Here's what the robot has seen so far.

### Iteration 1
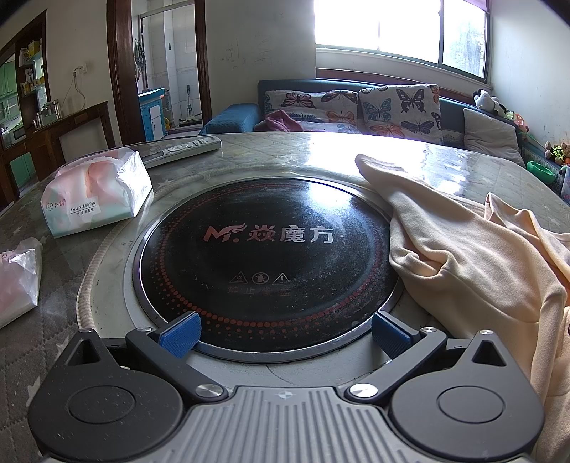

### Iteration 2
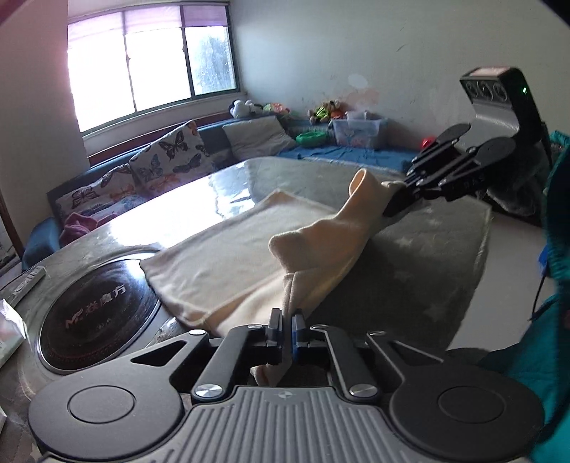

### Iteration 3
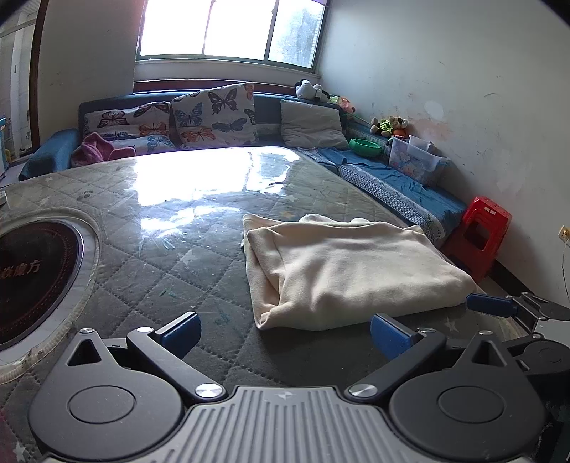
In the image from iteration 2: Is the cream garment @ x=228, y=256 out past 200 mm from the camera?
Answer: Yes
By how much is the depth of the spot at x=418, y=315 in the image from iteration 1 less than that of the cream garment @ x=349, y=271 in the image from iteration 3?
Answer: 114 mm
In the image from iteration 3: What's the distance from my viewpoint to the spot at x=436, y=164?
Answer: Approximately 1609 mm
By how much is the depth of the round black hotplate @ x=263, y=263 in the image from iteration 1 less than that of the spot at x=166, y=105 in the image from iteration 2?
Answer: 2184 mm
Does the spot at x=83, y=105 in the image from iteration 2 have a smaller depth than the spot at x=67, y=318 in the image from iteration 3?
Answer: No
